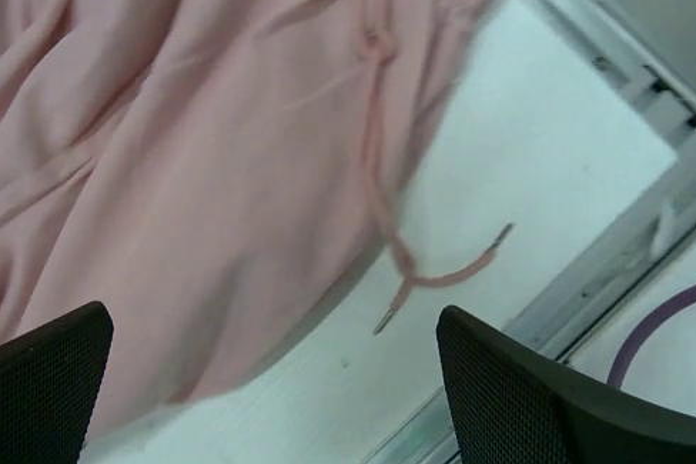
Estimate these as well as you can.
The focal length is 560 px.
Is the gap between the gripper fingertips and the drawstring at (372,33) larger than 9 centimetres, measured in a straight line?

yes

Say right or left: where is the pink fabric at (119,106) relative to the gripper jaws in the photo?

left

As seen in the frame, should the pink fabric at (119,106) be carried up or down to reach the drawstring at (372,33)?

up

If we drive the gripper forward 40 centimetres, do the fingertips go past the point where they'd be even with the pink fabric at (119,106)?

yes

